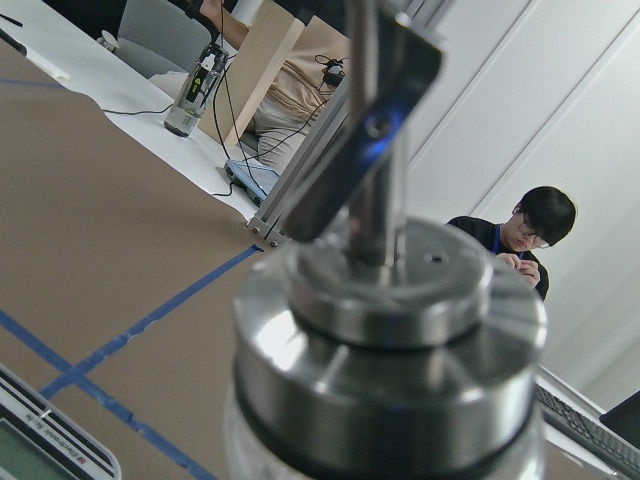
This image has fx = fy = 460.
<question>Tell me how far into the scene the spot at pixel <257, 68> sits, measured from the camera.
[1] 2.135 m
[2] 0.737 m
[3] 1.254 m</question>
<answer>3</answer>
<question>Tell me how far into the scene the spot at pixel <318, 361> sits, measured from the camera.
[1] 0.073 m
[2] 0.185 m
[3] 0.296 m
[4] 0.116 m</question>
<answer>4</answer>
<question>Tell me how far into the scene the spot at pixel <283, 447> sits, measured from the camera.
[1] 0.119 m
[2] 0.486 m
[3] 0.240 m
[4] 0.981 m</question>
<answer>1</answer>
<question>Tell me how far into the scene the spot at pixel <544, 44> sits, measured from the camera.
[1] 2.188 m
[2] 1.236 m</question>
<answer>1</answer>
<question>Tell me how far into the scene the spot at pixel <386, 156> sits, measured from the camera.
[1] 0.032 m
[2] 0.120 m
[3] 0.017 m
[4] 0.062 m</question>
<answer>2</answer>
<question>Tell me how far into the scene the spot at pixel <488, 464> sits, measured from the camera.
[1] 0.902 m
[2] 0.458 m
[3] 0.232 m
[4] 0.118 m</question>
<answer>4</answer>
